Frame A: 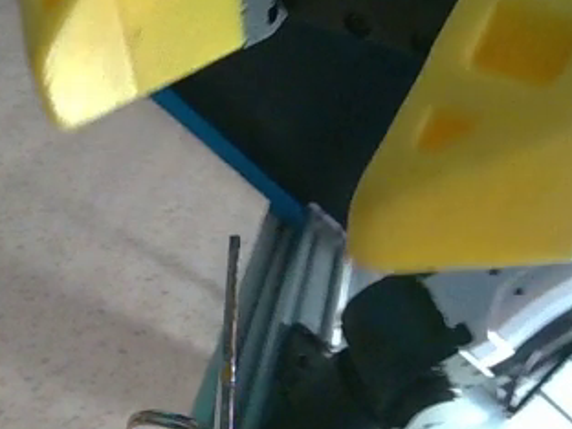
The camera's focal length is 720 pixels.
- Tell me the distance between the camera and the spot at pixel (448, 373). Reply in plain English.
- That's 17.1 inches.
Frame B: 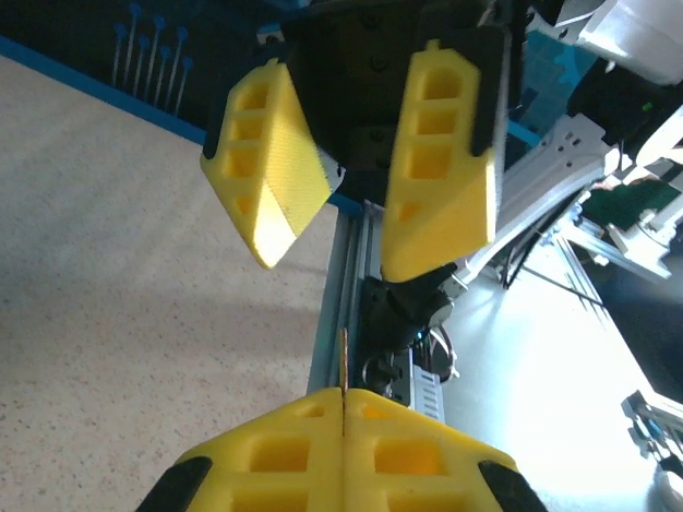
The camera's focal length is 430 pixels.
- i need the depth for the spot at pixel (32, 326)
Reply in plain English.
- Close to 14.4 inches.
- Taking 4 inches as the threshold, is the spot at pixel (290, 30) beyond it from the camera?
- yes
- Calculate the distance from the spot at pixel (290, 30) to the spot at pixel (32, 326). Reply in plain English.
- 14.4 inches or so.
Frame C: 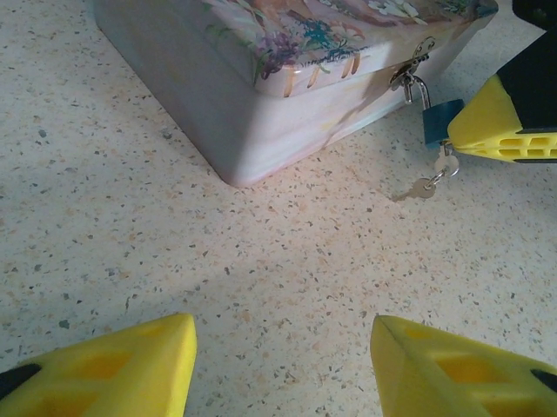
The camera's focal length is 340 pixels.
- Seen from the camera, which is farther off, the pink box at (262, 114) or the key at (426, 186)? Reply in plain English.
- The key, I'd say.
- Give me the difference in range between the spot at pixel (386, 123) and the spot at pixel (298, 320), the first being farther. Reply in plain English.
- by 4.3 inches
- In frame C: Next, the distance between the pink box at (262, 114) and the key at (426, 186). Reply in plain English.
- My estimate is 5.8 inches.
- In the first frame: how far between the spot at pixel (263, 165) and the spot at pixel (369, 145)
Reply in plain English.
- Roughly 4.6 inches in a straight line.
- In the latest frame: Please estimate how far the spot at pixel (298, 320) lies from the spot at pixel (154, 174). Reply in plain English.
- 4.4 inches or so.
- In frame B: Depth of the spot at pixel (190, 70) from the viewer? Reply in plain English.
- Estimated at 27.0 inches.
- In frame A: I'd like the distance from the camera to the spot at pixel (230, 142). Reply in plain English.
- The depth is 30.4 inches.
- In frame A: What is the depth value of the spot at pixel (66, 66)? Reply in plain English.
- The spot at pixel (66, 66) sits about 4.2 inches away.
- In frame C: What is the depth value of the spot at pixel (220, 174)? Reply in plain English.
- It's about 7.8 inches away.
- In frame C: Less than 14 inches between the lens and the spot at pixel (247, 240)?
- yes
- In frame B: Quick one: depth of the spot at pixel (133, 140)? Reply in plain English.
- Depth: 24.4 inches.
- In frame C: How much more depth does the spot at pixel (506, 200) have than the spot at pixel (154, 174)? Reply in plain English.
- The spot at pixel (506, 200) sits 3.3 inches further back.
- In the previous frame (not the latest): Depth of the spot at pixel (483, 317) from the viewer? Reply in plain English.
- Approximately 27.5 inches.
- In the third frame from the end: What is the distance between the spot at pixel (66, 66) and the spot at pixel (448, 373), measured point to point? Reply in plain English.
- I'd say 14.6 inches.
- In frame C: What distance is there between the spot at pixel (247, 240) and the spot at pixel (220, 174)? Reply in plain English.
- Roughly 1.7 inches in a straight line.
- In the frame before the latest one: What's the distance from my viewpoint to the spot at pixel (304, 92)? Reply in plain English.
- The depth is 5.9 inches.
